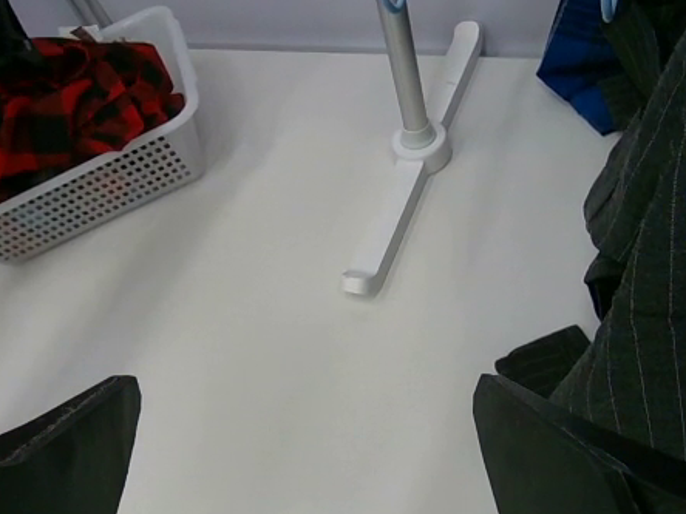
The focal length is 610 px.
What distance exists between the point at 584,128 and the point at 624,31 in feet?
0.298

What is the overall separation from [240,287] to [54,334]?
0.218 metres

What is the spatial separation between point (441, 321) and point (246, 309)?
0.617 feet

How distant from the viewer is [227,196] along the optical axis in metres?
0.687

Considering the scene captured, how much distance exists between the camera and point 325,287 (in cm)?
57.3

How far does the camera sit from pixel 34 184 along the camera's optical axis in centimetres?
61.8

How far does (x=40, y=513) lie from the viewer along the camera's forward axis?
0.299 ft

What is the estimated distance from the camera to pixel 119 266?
66.6cm

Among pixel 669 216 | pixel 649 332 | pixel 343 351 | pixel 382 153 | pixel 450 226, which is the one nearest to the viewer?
pixel 669 216

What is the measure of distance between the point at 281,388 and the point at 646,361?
1.141 feet

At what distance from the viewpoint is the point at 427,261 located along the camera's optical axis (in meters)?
0.561

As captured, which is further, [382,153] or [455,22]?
[455,22]

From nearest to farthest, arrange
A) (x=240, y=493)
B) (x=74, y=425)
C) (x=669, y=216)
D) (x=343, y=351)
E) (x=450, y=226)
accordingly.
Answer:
(x=74, y=425) → (x=669, y=216) → (x=240, y=493) → (x=343, y=351) → (x=450, y=226)

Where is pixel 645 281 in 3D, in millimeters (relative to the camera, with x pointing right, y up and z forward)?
(101, -9, 206)

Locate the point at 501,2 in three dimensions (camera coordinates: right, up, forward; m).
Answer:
(0.169, 0.272, 0.681)

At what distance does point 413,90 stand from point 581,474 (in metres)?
0.512

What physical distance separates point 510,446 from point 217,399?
440 mm

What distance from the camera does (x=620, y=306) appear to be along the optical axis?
0.219 m

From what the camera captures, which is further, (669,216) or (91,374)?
(91,374)

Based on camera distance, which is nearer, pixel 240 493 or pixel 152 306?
pixel 240 493

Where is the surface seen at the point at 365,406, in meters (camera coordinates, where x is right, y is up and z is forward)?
(0.018, -0.123, 0.490)

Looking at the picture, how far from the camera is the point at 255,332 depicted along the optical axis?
564mm

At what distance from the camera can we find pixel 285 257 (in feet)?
2.000
